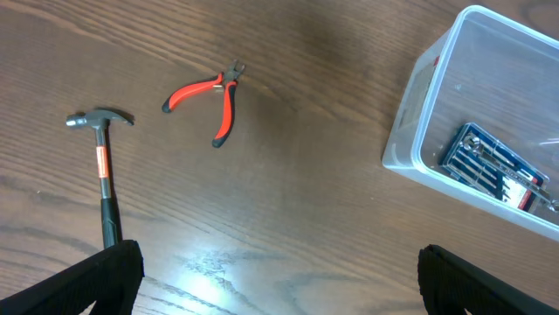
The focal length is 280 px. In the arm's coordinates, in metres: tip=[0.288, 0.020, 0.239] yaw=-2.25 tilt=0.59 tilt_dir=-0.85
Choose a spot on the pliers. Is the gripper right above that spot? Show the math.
Pliers: at (225, 79)
Where the gripper would land: (255, 210)
Gap right in the picture ≈ -0.041 m
Gap up in the picture ≈ 0.160 m
Picture right, in the arm's axes = (cos(yaw), sin(yaw)) = (cos(-2.25), sin(-2.25)) = (-0.628, -0.778)
Picture up, in the arm's axes = (-sin(yaw), cos(yaw)) = (0.778, -0.628)
Move = gap right × picture right + gap up × picture up = -0.041 × (-0.628, -0.778) + 0.160 × (0.778, -0.628) = (0.150, -0.069) m
New position = tip + move = (0.288, 0.020) + (0.150, -0.069) = (0.438, -0.049) m
Distance to move = √(0.150² + (-0.069)²) = 0.165 m
Lined up (within 0.02 m)? 0.165 ≥ 0.02, so no
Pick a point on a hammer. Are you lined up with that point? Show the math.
Hammer: at (96, 119)
Where the gripper would land: (255, 210)
Gap right in the picture ≈ -0.185 m
Gap up in the picture ≈ 0.102 m
Picture right, in the arm's axes = (cos(yaw), sin(yaw)) = (cos(-2.25), sin(-2.25)) = (-0.628, -0.778)
Picture up, in the arm's axes = (-sin(yaw), cos(yaw)) = (0.778, -0.628)
Move = gap right × picture right + gap up × picture up = -0.185 × (-0.628, -0.778) + 0.102 × (0.778, -0.628) = (0.196, 0.080) m
New position = tip + move = (0.288, 0.020) + (0.196, 0.080) = (0.484, 0.100) m
Distance to move = √(0.196² + 0.080²) = 0.212 m
Lined up (within 0.02 m)? 0.212 ≥ 0.02, so no
